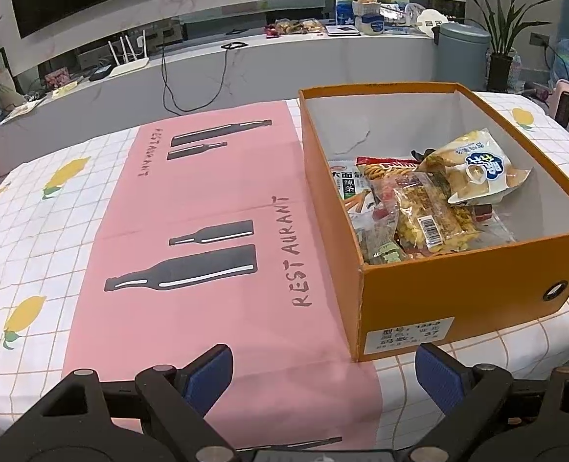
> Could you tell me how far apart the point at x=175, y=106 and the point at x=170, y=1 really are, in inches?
22.0
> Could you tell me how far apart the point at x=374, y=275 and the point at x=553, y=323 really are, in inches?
8.6
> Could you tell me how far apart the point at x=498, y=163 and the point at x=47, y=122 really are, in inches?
75.3
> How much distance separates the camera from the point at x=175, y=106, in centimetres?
159.9
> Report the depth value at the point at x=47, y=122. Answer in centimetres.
150.7
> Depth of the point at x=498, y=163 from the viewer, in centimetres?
30.2
